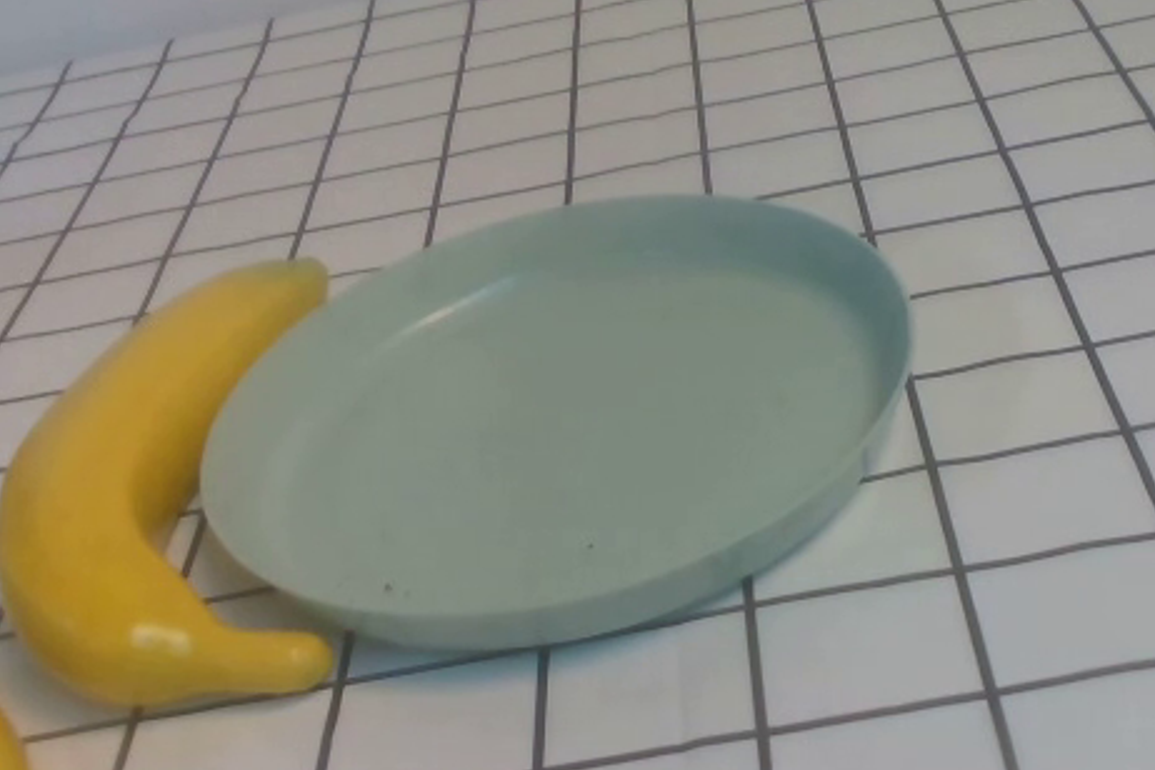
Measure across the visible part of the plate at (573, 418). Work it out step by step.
Physical span ~ 18.4 cm
Edge pixels: (206, 501), (905, 351)
Span in pixels = sqrt((905 - 206)**2 + (501 - 351)**2) = 715 px
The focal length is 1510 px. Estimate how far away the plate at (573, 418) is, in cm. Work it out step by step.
Distance from the camera = focal length * physical span / span in pixels = 1510 * 18.4 / 715 = 38.9 cm
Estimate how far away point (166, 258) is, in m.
0.550
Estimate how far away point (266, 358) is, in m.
0.435
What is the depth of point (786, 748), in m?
0.317
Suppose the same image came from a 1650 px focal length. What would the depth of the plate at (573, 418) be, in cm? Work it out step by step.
Distance from the camera = focal length * physical span / span in pixels = 1650 * 18.4 / 715 = 42.5 cm
